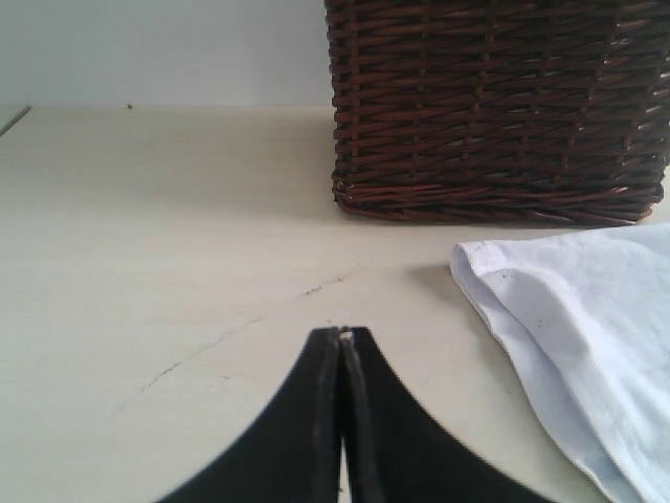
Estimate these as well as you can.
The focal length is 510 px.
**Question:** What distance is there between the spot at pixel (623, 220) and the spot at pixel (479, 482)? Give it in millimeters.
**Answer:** 452 mm.

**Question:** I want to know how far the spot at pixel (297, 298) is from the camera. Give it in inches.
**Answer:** 14.8 in.

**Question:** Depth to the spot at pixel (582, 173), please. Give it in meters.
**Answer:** 0.426 m.

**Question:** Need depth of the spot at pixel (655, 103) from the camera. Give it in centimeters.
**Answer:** 38.8 cm.

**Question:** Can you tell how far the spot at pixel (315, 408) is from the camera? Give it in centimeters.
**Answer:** 8.2 cm.

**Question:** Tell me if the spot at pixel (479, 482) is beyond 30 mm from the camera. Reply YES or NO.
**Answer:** YES.

